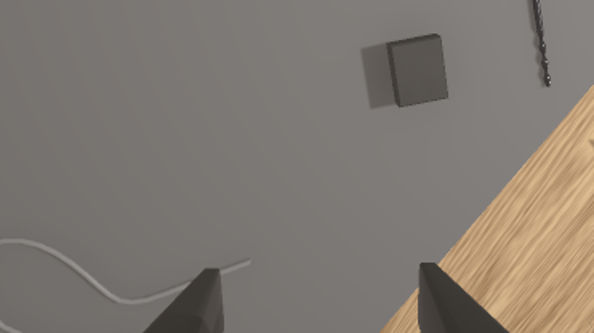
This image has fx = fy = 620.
How far is the block near column 417, row 69 to the point at column 487, row 232? A rough figure will do. 110mm.
Of the two, the point at column 317, row 266 and the block near column 417, row 69, which one is farther back? The point at column 317, row 266.
How far into the scene is the point at column 284, row 101, counting from the camera? A rough figure will do. 327mm.
need distance the point at column 580, row 226 to the point at column 305, row 309
A rough figure will do. 168mm.
